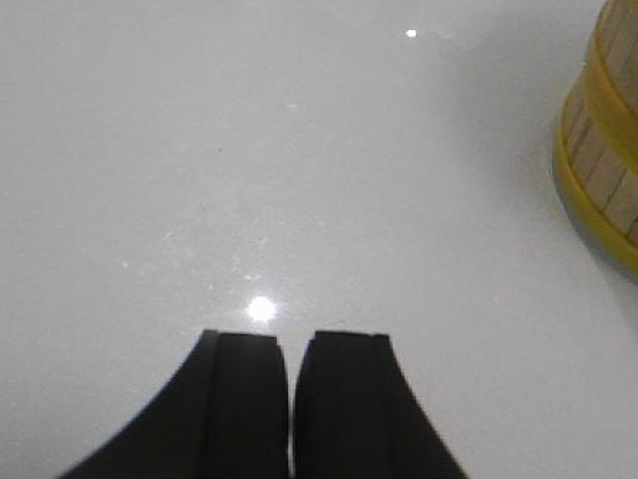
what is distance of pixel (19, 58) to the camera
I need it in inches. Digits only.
18.5

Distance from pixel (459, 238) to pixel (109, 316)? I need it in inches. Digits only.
7.6

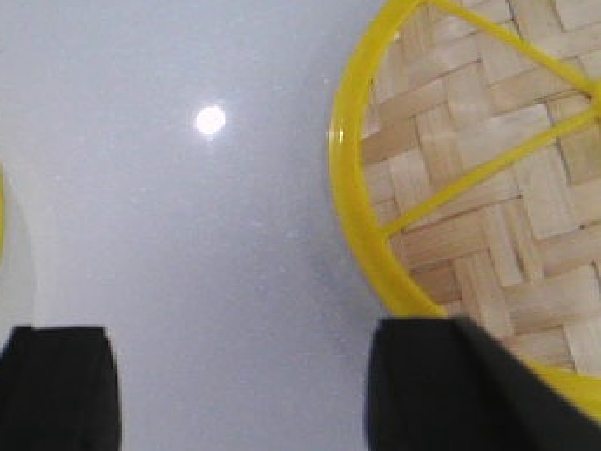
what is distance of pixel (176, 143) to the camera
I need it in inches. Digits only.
16.3

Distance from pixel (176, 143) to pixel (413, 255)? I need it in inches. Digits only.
5.3

